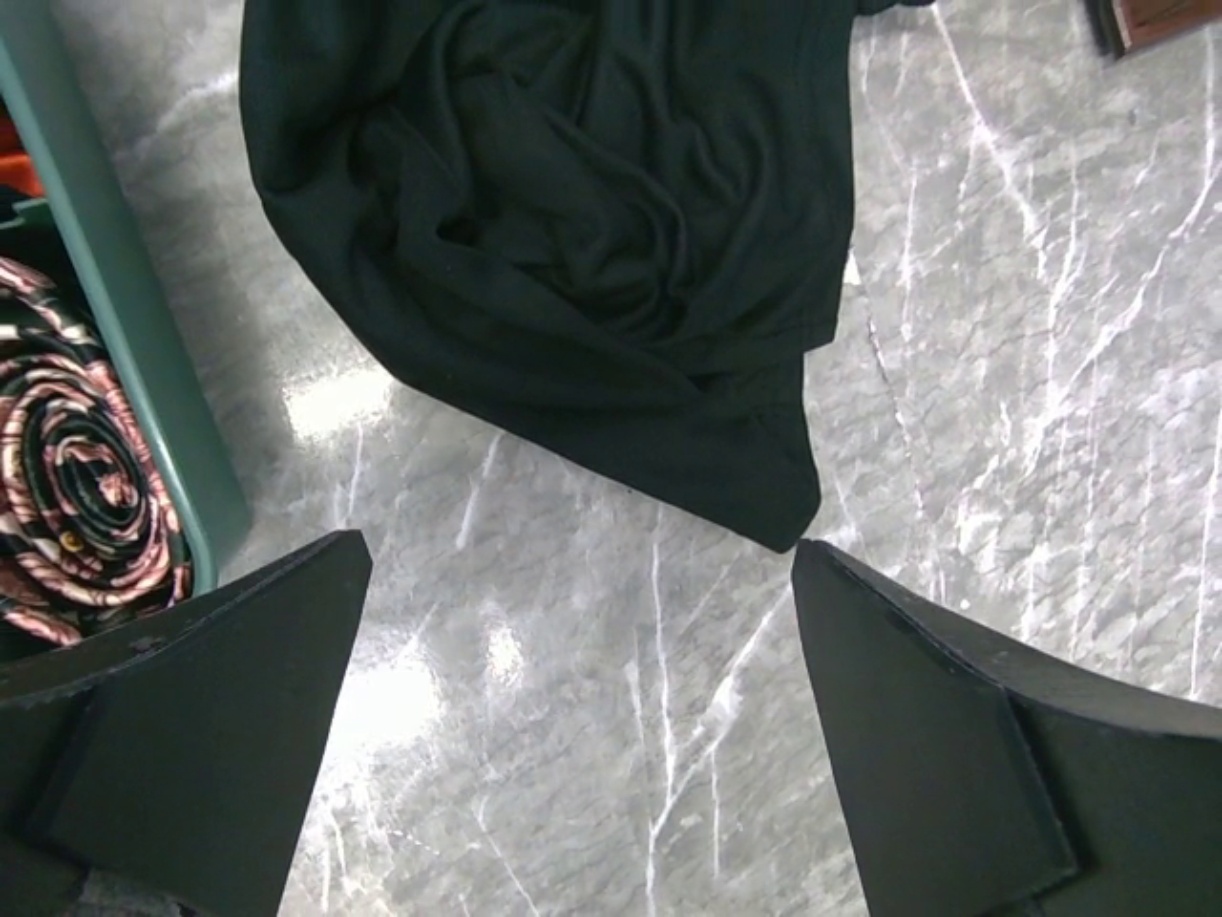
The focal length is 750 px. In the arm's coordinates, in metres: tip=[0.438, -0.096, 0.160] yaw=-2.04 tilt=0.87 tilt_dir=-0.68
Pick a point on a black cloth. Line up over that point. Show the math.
Black cloth: at (575, 211)
Going straight down, the gripper lands at: (508, 496)
Offset right in the picture ≈ 0.017 m
Offset up in the picture ≈ 0.097 m
Picture right, in the arm's axes = (cos(yaw), sin(yaw)) = (cos(-2.04), sin(-2.04)) = (-0.452, -0.892)
Picture up, in the arm's axes = (-sin(yaw), cos(yaw)) = (0.892, -0.452)
Move = offset right × picture right + offset up × picture up = 0.017 × (-0.452, -0.892) + 0.097 × (0.892, -0.452) = (0.079, -0.059) m
Target = tip + move = (0.438, -0.096) + (0.079, -0.059) = (0.517, -0.155) m
Distance to move = √(0.079² + (-0.059)²) = 0.099 m
Already lined up (within 0.02 m)? 0.099 ≥ 0.02, so no
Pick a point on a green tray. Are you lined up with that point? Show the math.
Green tray: at (134, 363)
Going straight down, the gripper lands at: (508, 496)
Offset right in the picture ≈ -0.100 m
Offset up in the picture ≈ 0.040 m
Picture right, in the arm's axes = (cos(yaw), sin(yaw)) = (cos(-2.04), sin(-2.04)) = (-0.452, -0.892)
Picture up, in the arm's axes = (-sin(yaw), cos(yaw)) = (0.892, -0.452)
Move = offset right × picture right + offset up × picture up = -0.100 × (-0.452, -0.892) + 0.040 × (0.892, -0.452) = (0.081, 0.071) m
Target = tip + move = (0.438, -0.096) + (0.081, 0.071) = (0.519, -0.025) m
Distance to move = √(0.081² + 0.071²) = 0.108 m
Lined up (within 0.02 m)? 0.108 ≥ 0.02, so no
